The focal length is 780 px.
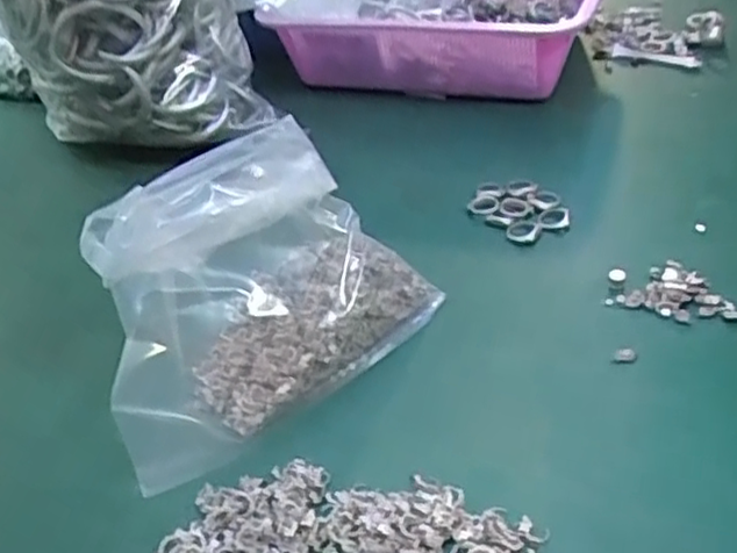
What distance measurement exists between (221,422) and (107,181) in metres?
0.302

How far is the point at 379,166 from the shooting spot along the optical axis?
0.611 meters

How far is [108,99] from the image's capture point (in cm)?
62.5

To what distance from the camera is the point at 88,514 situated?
410 millimetres

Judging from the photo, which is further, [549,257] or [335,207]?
[549,257]

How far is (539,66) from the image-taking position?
2.081 feet

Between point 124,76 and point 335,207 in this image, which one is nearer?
point 335,207

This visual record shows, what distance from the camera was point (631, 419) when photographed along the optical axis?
417mm

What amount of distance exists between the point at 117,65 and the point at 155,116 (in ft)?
0.174

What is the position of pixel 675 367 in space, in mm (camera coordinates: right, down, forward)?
(173, 51, 439)

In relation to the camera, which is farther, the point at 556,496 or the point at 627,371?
the point at 627,371

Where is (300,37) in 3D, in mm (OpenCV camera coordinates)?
(-62, -219, 715)

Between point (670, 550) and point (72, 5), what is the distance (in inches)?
20.91

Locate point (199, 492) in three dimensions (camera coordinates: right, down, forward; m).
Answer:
(-0.089, 0.114, 0.413)

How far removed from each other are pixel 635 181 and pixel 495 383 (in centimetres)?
20.6

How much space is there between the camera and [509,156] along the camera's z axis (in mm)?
594

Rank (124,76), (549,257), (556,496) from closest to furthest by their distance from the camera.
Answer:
1. (556,496)
2. (549,257)
3. (124,76)

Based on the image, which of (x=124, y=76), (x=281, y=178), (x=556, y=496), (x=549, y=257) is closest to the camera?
(x=556, y=496)

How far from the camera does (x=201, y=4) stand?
2.113ft

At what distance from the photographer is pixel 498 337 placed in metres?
0.477

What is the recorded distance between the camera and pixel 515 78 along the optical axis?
65.4cm

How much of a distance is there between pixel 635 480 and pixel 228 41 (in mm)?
498

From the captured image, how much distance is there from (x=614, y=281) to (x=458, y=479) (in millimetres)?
170
